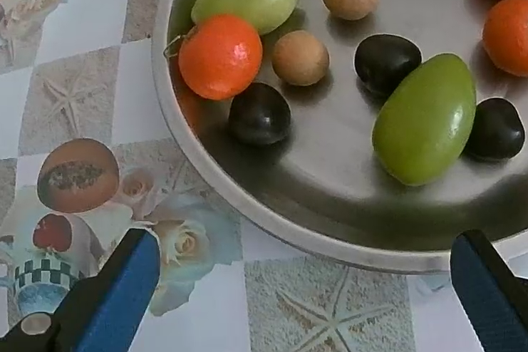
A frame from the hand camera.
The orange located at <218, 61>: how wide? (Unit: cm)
3.6 centimetres
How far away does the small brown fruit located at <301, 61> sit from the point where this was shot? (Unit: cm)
19.0 centimetres
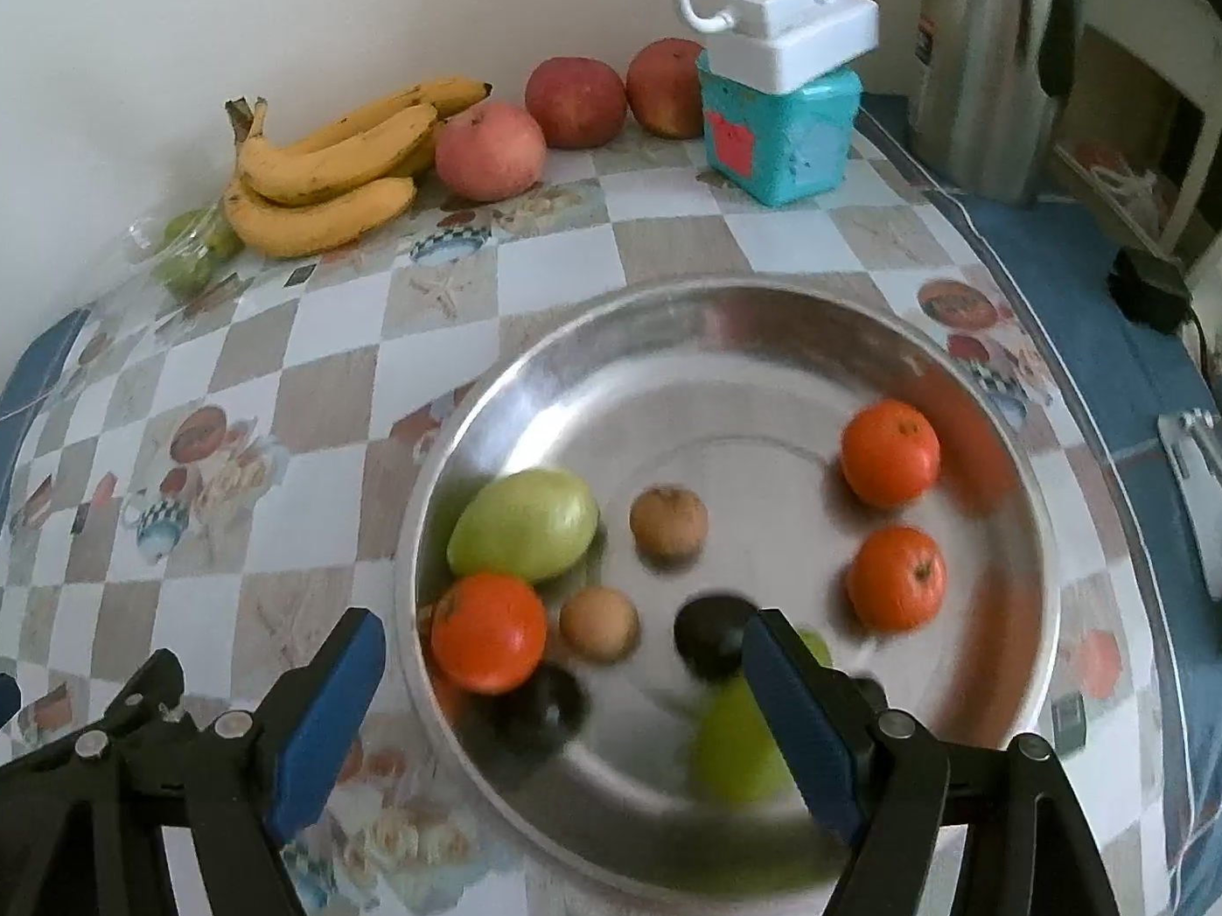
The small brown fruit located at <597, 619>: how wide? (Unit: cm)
2.6 centimetres
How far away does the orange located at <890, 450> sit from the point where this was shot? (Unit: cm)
16.3 centimetres
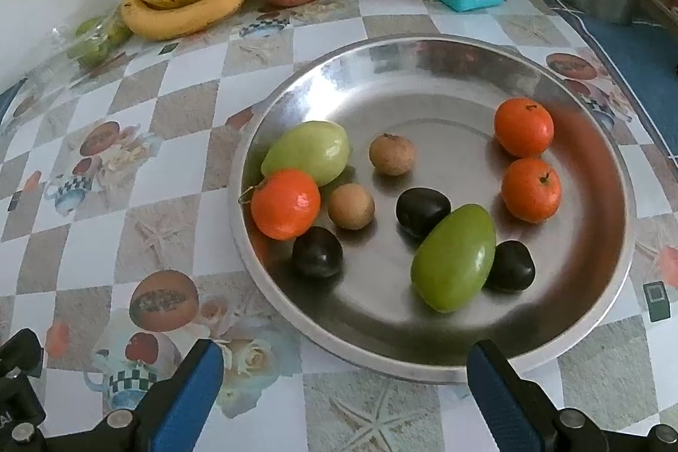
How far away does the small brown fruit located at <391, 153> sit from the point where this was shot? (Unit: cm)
20.5 centimetres
